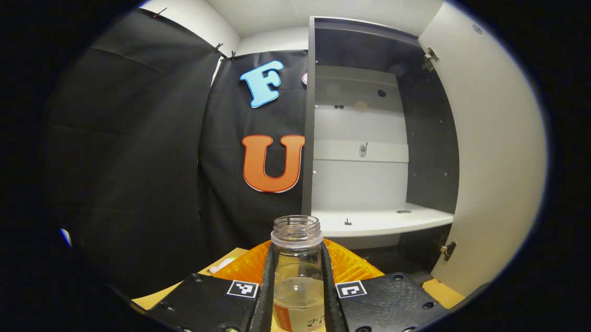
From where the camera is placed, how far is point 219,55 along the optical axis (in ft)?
2.639

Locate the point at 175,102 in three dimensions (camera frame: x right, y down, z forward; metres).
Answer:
(-0.600, -0.352, 0.629)

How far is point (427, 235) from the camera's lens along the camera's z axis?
1.130ft

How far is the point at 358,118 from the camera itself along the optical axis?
572 millimetres

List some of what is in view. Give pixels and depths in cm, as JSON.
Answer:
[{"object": "open cabinet", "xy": [367, 185], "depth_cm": 56.6}]

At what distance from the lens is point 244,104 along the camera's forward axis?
840 mm

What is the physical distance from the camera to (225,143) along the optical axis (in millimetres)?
817

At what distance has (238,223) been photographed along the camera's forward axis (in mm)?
792

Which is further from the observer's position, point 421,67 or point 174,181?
point 174,181

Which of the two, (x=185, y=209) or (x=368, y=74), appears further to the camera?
(x=185, y=209)

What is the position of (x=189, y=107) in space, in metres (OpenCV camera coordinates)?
(-0.554, -0.345, 0.707)

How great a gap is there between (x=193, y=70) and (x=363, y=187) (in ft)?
3.546

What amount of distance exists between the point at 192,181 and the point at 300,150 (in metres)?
0.574

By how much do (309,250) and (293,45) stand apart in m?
1.508

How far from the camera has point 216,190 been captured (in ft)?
2.651

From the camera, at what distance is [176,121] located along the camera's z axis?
653mm

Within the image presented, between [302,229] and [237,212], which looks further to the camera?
[237,212]

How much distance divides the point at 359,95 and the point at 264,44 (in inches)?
44.49
